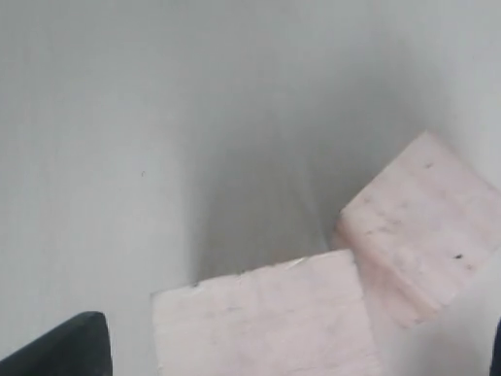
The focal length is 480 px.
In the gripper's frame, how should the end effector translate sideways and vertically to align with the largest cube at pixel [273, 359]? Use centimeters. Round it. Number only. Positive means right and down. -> (-1, 4)
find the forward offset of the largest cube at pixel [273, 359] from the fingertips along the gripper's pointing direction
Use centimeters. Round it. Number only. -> 4
